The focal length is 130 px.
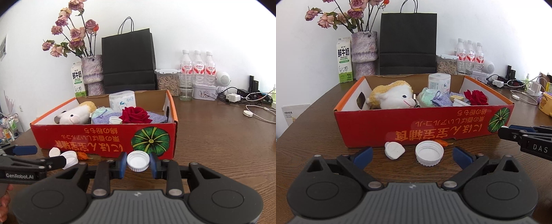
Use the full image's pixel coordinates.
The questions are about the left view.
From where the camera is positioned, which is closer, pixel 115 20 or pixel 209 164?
pixel 209 164

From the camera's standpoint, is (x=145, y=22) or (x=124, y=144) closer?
(x=124, y=144)

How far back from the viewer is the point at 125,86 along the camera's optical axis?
1.928 feet

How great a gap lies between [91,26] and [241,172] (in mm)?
701

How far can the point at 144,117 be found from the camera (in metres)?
0.221

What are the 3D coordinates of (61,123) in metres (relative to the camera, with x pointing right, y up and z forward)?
(-0.180, 0.002, 0.261)

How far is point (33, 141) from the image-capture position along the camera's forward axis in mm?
300

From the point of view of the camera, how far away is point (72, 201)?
0.044 meters

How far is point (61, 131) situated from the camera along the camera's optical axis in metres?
0.210

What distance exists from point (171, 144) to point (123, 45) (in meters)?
0.522

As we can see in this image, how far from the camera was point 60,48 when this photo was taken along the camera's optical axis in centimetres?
47.7

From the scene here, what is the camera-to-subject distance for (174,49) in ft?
1.810

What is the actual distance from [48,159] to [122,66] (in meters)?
0.526

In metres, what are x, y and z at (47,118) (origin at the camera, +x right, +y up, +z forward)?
(-0.248, 0.016, 0.286)

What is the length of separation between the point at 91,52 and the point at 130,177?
24.19 inches

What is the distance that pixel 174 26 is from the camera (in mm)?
491
